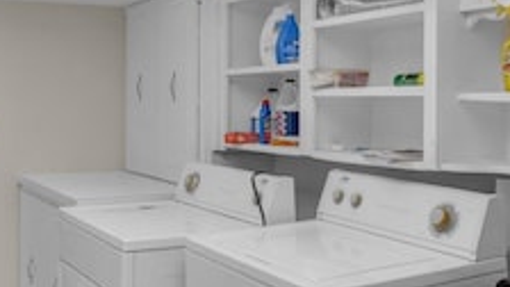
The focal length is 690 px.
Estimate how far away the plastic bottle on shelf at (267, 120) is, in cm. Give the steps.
Edge pixels: (268, 89), (266, 145)
Actual span ≈ 25.5 cm
Span in pixels = √((268 − 266)² + (145 − 89)²) = 56 px
Depth = focal length × actual span / span in pixels = 690 × 25.5 / 56 = 314.2 cm
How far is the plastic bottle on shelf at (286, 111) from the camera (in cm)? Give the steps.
Edge pixels: (287, 78), (286, 144)
Actual span ≈ 27.9 cm
Span in pixels = √((287 − 286)² + (144 − 78)²) = 66 px
Depth = focal length × actual span / span in pixels = 690 × 27.9 / 66 = 291.7 cm
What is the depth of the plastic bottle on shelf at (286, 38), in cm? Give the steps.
Edge pixels: (287, 12), (286, 64)
Actual span ≈ 22.1 cm
Span in pixels = √((287 − 286)² + (64 − 12)²) = 52 px
Depth = focal length × actual span / span in pixels = 690 × 22.1 / 52 = 293.3 cm
